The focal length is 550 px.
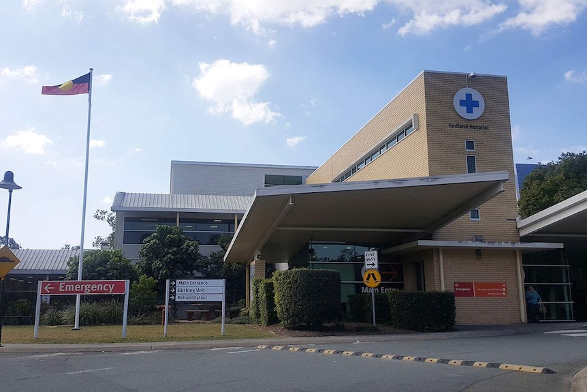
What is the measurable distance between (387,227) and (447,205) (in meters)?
3.21

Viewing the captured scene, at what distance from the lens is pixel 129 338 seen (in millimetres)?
15969

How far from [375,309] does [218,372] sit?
1075 centimetres

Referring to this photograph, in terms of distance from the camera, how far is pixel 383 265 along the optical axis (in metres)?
23.6

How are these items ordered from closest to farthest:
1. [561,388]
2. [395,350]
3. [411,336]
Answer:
[561,388], [395,350], [411,336]

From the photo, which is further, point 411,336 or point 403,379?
point 411,336

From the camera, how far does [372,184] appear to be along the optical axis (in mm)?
16609

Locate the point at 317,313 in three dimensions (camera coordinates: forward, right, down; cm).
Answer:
(1678, 73, 357)

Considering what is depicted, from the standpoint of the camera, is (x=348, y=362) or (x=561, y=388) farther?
(x=348, y=362)

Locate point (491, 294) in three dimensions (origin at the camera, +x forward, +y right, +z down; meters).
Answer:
(21.05, 7.51, 3.72)

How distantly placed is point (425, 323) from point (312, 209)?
519 cm

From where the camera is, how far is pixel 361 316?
2083cm

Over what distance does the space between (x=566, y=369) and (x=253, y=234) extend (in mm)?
14276

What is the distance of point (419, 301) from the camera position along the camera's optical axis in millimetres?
17500

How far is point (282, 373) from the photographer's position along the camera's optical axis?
31.1ft

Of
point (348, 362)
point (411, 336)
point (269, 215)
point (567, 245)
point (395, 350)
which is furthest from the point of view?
point (567, 245)

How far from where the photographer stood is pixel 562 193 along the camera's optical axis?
27.5 m

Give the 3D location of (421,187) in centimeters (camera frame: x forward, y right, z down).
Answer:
(1689, 391, -25)

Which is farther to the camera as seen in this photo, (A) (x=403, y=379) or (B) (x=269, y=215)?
(B) (x=269, y=215)

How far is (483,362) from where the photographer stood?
10.7 metres

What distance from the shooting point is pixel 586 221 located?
776 inches

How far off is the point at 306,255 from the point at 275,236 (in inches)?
74.6

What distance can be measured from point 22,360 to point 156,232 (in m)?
20.0
